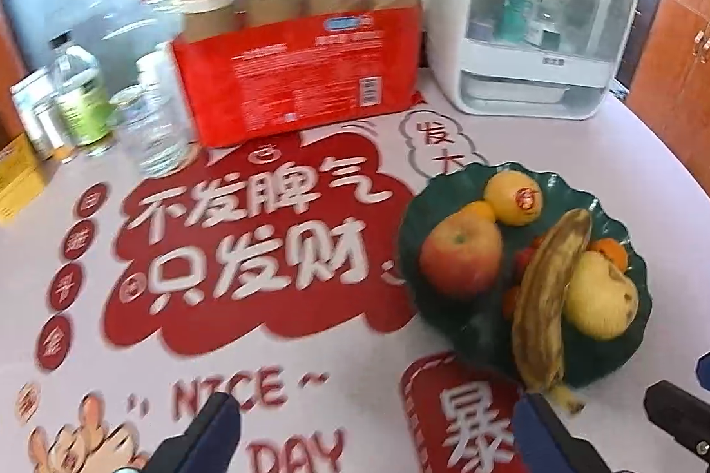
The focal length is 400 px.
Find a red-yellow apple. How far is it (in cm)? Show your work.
Location: (462, 257)
Endpoints: (419, 271), (502, 237)
Apparent size = √((502 - 419)² + (271 - 237)²) = 90 px
Physical size ≈ 6.8 cm
Distance = focal length × physical size / apparent size = 400 × 6.8 / 90 = 30.2 cm
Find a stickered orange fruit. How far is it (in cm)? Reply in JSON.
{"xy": [515, 196], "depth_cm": 32.9}
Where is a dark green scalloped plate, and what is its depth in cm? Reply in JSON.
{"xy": [421, 218], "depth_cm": 34.6}
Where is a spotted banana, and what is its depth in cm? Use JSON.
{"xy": [550, 296], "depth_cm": 25.7}
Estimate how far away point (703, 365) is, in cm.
13.8
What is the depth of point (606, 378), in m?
0.286
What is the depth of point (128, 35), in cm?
40.8
